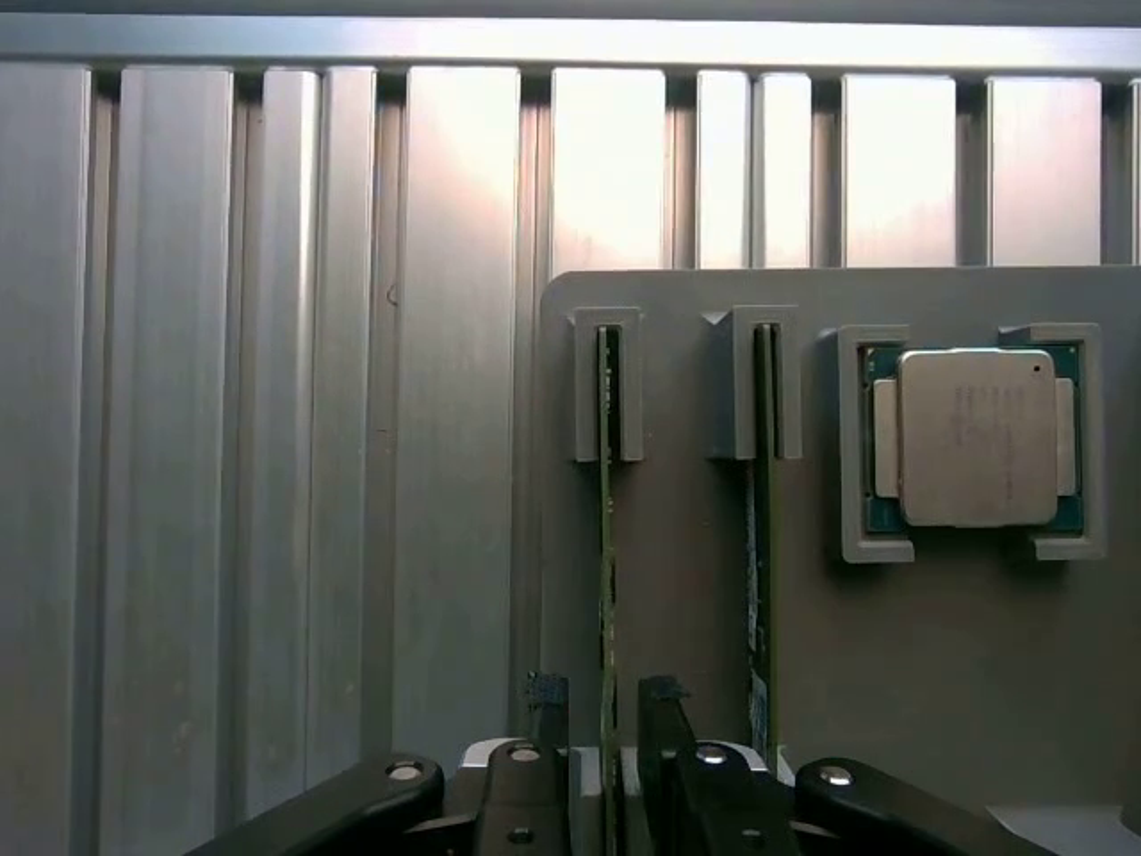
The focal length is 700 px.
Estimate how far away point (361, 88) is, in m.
0.190
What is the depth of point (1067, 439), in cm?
16.9
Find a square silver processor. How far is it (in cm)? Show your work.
Position in the image: (976, 405)
Edge pixels: (977, 350), (977, 526)
Size in the image = 526 - 350 = 176 px
Actual size ≈ 4.2 cm
Distance from the camera = focal length * actual size / size in the image = 700 * 4.2 / 176 = 16.7 cm
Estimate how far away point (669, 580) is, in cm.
18.0
